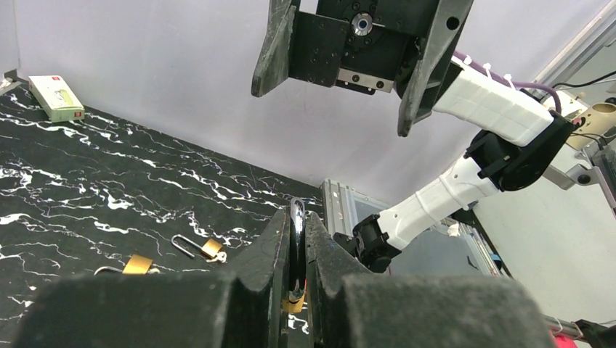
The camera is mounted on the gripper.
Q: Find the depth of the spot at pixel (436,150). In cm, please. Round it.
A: roughly 81 cm
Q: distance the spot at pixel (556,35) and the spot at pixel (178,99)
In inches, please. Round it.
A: roughly 32 in
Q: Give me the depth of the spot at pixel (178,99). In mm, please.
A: roughly 714 mm
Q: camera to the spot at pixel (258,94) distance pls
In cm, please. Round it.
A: roughly 19 cm
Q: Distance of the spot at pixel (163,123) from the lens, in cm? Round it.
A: roughly 74 cm
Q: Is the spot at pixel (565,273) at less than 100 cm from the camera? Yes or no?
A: no
